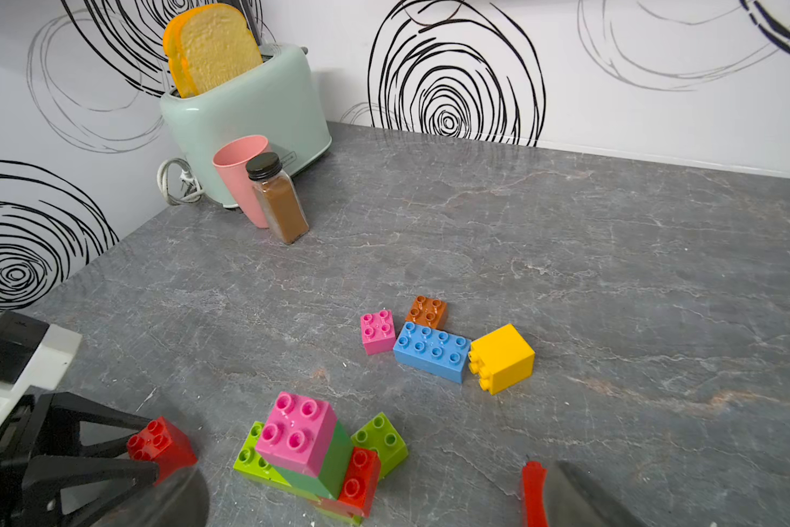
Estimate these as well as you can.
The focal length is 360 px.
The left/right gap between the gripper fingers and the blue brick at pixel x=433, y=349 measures 4.8 cm right.
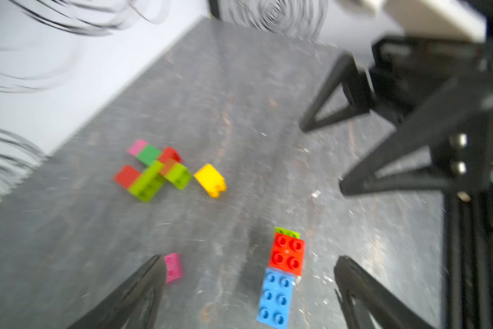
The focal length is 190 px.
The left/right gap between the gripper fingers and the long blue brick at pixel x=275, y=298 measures 2.7 cm right.
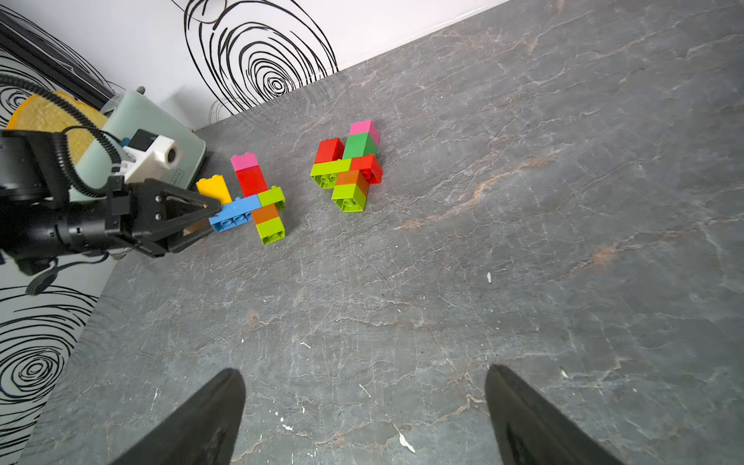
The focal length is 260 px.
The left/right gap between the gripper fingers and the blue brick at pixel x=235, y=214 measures 16.9 cm left.
